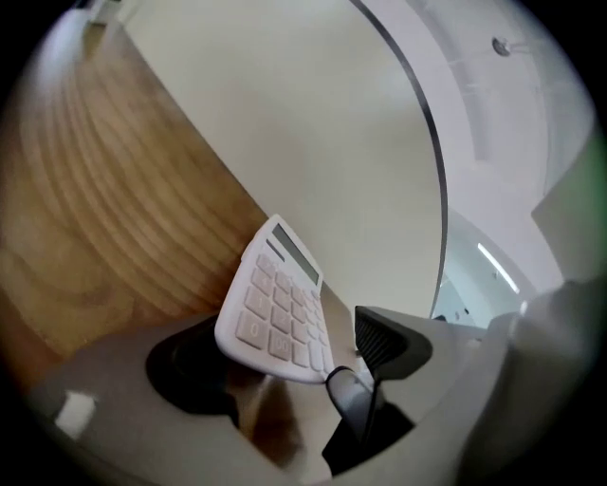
Measured from the camera, the spot at pixel x=354, y=145 is 13.9 centimeters away.
Given the calculator located at x=276, y=308 and the spot at pixel x=285, y=158, the farther one from the lens is the spot at pixel x=285, y=158.
The camera sees the spot at pixel x=297, y=297 at a depth of 12.7 centimeters.
When the spot at pixel x=318, y=306 and the spot at pixel x=270, y=339 are compared by camera distance, the farther is the spot at pixel x=318, y=306.
The distance between the lens and the spot at pixel x=347, y=270 is 25.4 centimeters.
From the calculator located at x=276, y=308 to the spot at pixel x=318, y=306 it is 5.9 centimeters.
